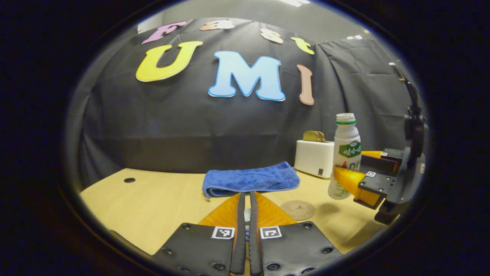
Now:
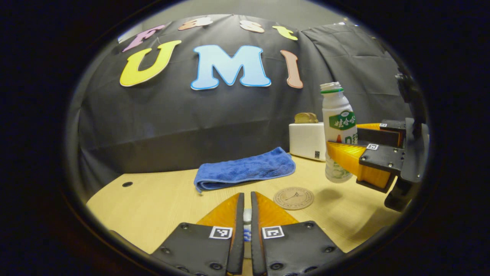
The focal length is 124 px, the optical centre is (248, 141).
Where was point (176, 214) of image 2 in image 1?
[183, 217]
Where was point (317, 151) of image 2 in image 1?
[320, 169]
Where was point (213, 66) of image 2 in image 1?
[231, 74]
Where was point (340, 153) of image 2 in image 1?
[343, 177]
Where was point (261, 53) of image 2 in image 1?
[278, 66]
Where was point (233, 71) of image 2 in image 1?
[251, 82]
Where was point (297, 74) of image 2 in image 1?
[310, 91]
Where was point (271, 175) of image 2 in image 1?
[277, 188]
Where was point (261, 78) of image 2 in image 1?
[276, 92]
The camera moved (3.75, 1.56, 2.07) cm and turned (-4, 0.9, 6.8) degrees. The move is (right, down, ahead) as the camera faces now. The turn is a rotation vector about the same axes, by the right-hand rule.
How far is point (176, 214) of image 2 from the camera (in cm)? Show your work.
Match in image 1: (183, 217)
Lens distortion: too large to triangulate
Estimated depth ≈ 21.5 cm
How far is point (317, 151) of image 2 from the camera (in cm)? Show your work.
Match in image 1: (320, 169)
Lens distortion: too large to triangulate
Estimated depth ≈ 45.2 cm
